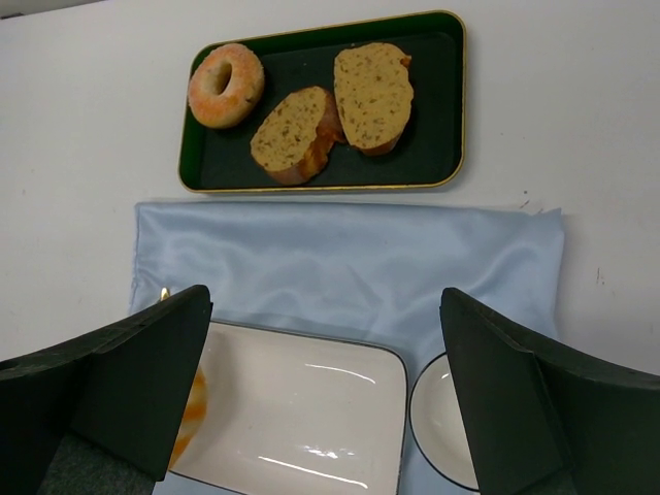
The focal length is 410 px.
Input: The green tray at (320, 185) from the spot at pixel (314, 113), distance?
A) 0.072 metres
B) 0.133 metres
C) 0.244 metres
Output: A)
Input: Along the viewing direction, how far away is the green tray at (320, 185)?
A) 0.426 metres
B) 0.808 metres
Output: A)
Input: Measure the straight-line distance from the spot at pixel (339, 129) to the spot at pixel (628, 116).
A) 0.113 metres
B) 0.074 metres
C) 0.172 metres
D) 0.261 metres
Output: D)
Input: Who's farther from the camera here, the spot at pixel (314, 113) or the spot at pixel (78, 228)?
A) the spot at pixel (78, 228)
B) the spot at pixel (314, 113)
Output: A)
Input: Tell me the distance between the camera and the spot at pixel (534, 21).
A) 0.387 metres
B) 1.294 metres
C) 0.707 metres
Output: A)
Input: Estimate the distance that separates the spot at pixel (78, 228) and the spot at pixel (534, 21).
A) 0.271 metres
B) 0.580 metres
Output: B)
Input: Would you say the spot at pixel (480, 185) sits under 0.9 metres away from the camera?
A) No
B) Yes
Output: B)
